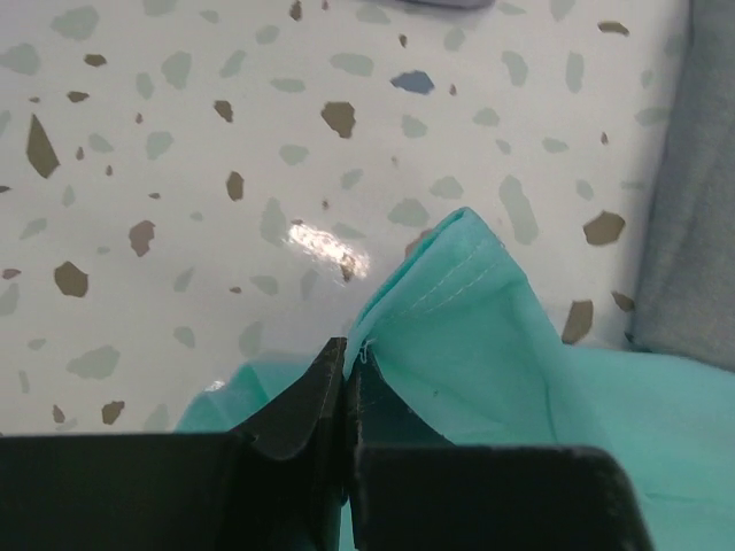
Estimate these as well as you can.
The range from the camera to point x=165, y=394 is 7.9 in.
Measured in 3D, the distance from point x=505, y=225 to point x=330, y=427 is 5.8 in.
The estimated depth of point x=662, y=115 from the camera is 8.0 in.
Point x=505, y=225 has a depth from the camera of 7.9 in.
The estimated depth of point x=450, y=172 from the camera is 8.1 in.
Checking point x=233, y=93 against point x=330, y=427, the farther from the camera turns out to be point x=233, y=93.
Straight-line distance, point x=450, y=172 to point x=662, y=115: 3.9 in.
